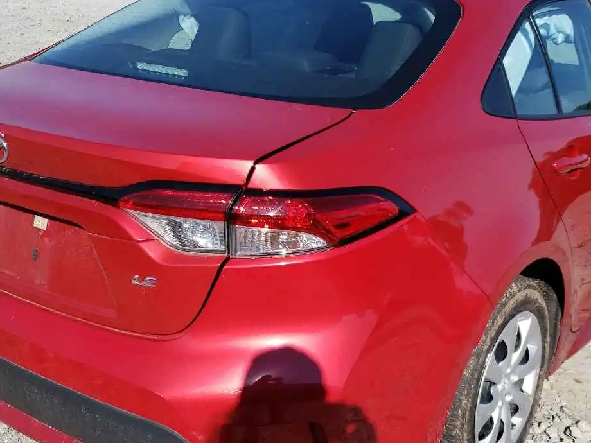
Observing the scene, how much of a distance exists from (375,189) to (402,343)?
1.36ft

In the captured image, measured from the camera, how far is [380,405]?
2.13m

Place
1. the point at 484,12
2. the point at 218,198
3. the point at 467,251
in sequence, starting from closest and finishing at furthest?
1. the point at 218,198
2. the point at 467,251
3. the point at 484,12

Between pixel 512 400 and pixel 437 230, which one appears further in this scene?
pixel 512 400

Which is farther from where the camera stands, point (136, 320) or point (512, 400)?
point (512, 400)

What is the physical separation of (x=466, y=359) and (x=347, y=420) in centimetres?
49

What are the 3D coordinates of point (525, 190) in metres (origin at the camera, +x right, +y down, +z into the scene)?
(0.72, -0.10, 2.55)

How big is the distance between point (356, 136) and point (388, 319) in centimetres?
48

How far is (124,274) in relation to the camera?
2.05m

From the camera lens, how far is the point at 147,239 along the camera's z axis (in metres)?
1.99

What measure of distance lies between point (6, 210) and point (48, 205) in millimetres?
200

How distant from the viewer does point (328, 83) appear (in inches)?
96.0

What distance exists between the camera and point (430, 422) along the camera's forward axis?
7.62 ft

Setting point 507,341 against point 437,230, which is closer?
point 437,230

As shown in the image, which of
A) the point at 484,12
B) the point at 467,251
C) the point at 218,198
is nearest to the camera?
the point at 218,198

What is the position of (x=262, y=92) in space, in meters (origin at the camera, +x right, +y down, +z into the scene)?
(-0.09, -0.37, 2.39)

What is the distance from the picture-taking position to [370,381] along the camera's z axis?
2.07 m

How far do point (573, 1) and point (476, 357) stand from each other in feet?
5.51

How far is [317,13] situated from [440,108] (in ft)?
2.37

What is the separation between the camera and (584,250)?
299cm

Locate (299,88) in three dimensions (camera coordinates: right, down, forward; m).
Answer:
(0.01, -0.39, 2.40)

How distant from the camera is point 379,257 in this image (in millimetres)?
2032

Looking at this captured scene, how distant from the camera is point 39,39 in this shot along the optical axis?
40.9ft
